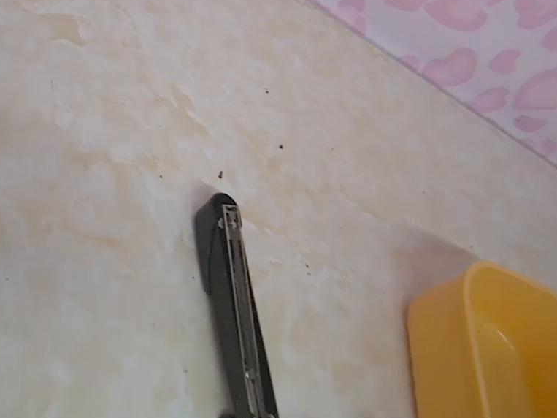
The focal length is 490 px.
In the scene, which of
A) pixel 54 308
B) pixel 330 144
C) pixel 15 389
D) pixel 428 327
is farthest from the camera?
pixel 330 144

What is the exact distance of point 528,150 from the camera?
0.776 m

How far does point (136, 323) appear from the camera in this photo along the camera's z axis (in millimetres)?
312

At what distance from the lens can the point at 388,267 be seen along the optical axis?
497 millimetres

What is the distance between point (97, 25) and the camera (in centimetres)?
37.7

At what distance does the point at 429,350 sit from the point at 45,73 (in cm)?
36.5

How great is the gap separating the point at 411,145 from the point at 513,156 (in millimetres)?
206

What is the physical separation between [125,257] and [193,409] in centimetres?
10.0

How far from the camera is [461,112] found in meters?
0.706

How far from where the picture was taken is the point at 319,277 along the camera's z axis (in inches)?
17.15

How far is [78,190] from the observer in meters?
0.315

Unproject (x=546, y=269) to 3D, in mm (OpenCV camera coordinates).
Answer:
(285, 60, 674)

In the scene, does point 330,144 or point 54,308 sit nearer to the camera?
point 54,308

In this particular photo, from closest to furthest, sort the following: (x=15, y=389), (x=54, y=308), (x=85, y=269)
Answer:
(x=15, y=389) → (x=54, y=308) → (x=85, y=269)

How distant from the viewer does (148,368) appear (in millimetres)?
308

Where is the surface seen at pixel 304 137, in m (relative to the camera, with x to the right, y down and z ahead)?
(0.019, -0.065, 0.493)

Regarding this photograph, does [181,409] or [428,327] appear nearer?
[181,409]

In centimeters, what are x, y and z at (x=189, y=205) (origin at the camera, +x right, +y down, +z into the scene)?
(-7.0, -0.2, 37.4)

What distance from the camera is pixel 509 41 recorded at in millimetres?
684

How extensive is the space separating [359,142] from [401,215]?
77mm

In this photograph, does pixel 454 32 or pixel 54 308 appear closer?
pixel 54 308

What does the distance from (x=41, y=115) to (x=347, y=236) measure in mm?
285

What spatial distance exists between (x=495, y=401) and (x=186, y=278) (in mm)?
313
